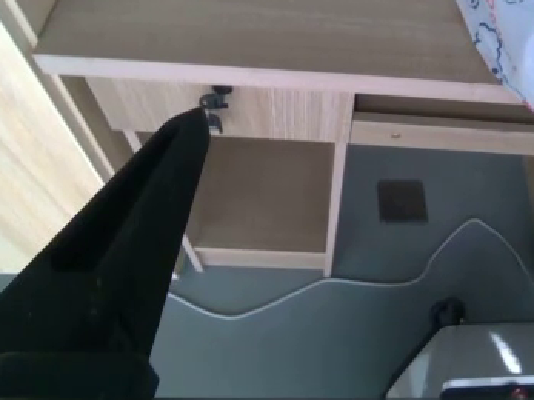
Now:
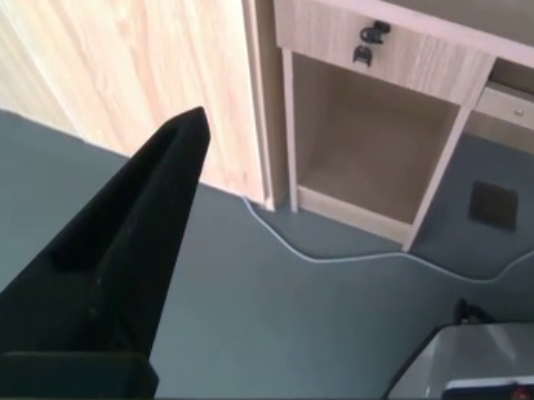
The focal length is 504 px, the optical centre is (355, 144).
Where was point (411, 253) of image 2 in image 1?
[334, 276]
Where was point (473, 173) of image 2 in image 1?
[373, 174]
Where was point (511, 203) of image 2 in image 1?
[418, 193]
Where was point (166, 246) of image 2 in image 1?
on the gripper
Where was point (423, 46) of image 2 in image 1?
[275, 99]
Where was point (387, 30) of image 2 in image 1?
[229, 91]
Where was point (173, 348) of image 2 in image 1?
out of view
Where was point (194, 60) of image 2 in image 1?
[19, 166]
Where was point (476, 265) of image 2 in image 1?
[399, 267]
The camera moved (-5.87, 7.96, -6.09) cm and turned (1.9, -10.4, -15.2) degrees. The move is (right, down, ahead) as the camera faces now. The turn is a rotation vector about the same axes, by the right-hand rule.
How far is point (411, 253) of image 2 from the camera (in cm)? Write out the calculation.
Same point in image 1: (334, 276)
Lens distortion: small
Corrected for the turn = (334, 276) rotated by (-1.9, 10.4, 15.2) degrees = (388, 296)
Shift in y = 296 - 253 = 43 px
Pixels from centre = 296 - 144 = 152 px
Depth = (focal length · move down - pixels from centre · move ahead) / shift = (504 · 7.96 - 152 · (-6.09)) / 43 = (4011.84 - (-925.68)) / 43 = 4937.52 / 43 = 114.8 cm
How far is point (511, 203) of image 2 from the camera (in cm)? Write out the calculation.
Same point in image 1: (418, 193)
Lens distortion: small
Corrected for the turn = (418, 193) rotated by (-1.9, 10.4, 15.2) degrees = (495, 240)
Shift in y = 240 - 203 = 37 px
Pixels from centre = 240 - 144 = 96 px
Depth = (focal length · move down - pixels from centre · move ahead) / shift = (504 · 7.96 - 96 · (-6.09)) / 37 = (4011.84 - (-584.64)) / 37 = 4596.48 / 37 = 124.2 cm
